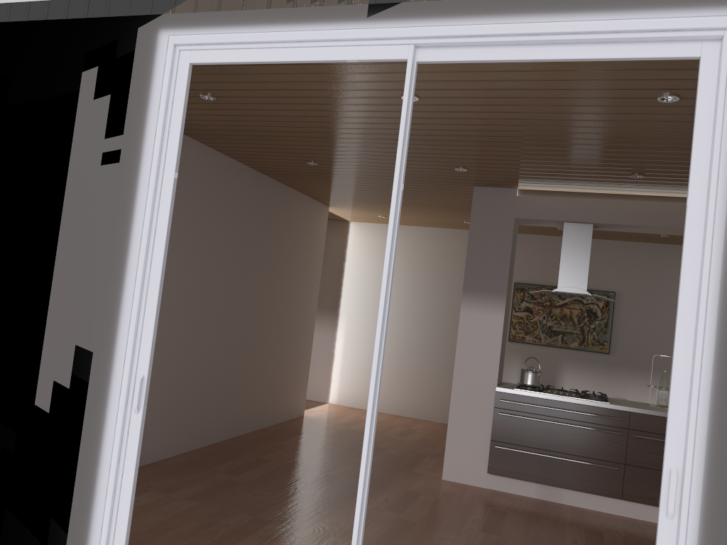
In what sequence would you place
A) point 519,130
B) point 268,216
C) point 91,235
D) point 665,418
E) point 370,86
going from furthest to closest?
point 268,216 > point 665,418 > point 519,130 > point 370,86 > point 91,235

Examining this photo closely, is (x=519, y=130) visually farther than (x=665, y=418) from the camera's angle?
No

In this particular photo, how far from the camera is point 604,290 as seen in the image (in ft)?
26.8

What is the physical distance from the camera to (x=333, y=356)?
927 centimetres

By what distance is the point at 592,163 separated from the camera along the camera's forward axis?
15.0 feet

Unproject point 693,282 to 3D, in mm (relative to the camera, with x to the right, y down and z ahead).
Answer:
(1124, 35, 2141)

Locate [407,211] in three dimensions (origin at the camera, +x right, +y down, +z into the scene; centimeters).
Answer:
(54, -76, 776)

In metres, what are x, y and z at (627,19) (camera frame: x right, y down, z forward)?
(0.94, -0.90, 2.24)

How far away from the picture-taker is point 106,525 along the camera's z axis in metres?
2.75

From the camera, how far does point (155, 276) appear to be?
2809mm

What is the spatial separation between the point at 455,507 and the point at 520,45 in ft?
12.1

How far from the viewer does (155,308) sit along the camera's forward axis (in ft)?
9.17

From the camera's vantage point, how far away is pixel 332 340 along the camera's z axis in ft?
30.5

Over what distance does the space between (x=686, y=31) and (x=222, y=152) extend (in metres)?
4.22

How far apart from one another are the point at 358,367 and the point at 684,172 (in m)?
5.59

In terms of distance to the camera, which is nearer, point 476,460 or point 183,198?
point 183,198

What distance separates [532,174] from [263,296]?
3105mm

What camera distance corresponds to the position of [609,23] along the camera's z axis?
2.25 metres

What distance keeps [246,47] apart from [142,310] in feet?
4.09

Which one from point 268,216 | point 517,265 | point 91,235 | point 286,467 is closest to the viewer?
point 91,235

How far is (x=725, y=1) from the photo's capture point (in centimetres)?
213

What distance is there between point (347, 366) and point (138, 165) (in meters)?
6.64

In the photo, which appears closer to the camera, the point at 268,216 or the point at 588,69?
the point at 588,69
